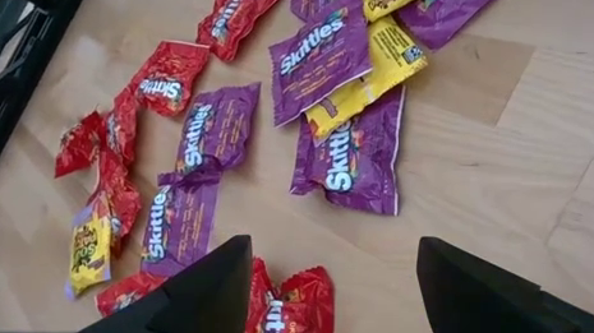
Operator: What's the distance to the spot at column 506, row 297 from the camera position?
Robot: Estimated at 7.0 centimeters.
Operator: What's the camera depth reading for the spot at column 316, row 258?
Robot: It's roughly 25.3 centimeters from the lens.
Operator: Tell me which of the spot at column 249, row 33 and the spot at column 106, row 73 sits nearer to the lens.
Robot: That's the spot at column 249, row 33.
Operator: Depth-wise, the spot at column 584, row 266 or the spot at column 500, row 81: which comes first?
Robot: I'd say the spot at column 584, row 266.
